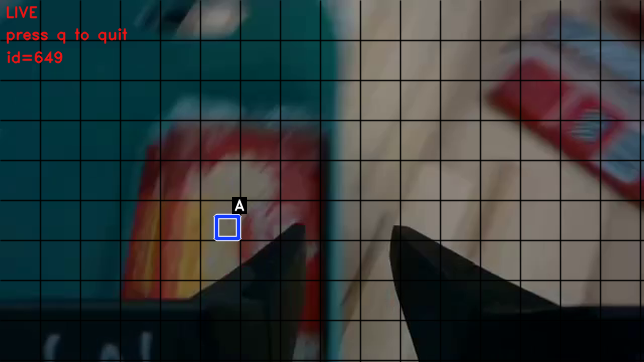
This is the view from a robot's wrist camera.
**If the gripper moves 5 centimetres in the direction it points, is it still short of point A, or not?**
yes

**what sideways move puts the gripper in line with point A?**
6.8 centimetres left

